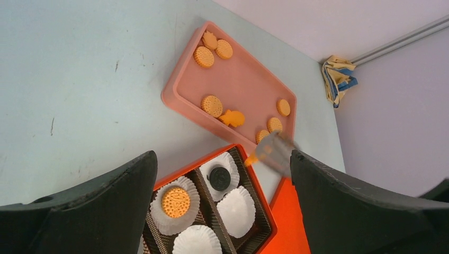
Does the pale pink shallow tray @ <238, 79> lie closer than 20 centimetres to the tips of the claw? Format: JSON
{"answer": false}
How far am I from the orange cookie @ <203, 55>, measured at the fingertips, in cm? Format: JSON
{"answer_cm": 37.6}
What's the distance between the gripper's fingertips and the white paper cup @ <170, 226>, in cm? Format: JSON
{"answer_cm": 27.3}
